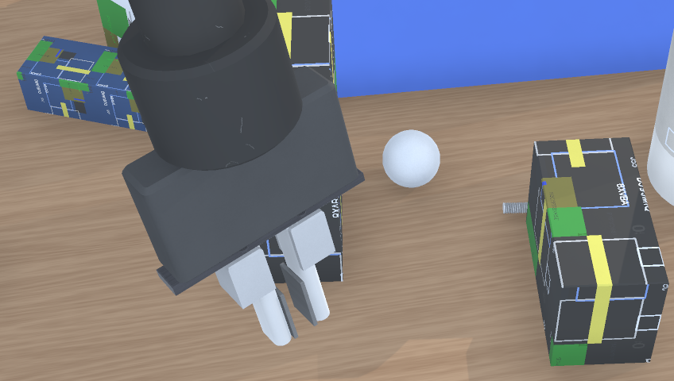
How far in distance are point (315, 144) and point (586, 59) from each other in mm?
392

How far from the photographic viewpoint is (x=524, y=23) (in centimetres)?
86.5

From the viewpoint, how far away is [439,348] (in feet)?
2.416

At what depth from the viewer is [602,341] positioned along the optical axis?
705 millimetres

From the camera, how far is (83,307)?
2.530 feet

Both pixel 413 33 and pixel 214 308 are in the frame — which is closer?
pixel 214 308

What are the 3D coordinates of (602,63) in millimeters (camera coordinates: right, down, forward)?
(200, -95, 899)

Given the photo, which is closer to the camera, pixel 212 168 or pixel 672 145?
pixel 212 168

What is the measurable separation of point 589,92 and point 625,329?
251 millimetres

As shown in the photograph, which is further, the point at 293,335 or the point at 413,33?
the point at 413,33

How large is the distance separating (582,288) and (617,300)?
2.4 cm

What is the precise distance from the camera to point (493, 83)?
90.5cm

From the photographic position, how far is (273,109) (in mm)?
515

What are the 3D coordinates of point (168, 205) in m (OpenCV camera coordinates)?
(-0.075, 0.007, 0.534)

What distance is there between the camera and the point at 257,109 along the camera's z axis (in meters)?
0.509

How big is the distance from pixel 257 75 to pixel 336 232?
25.4 centimetres

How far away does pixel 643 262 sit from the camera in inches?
26.68
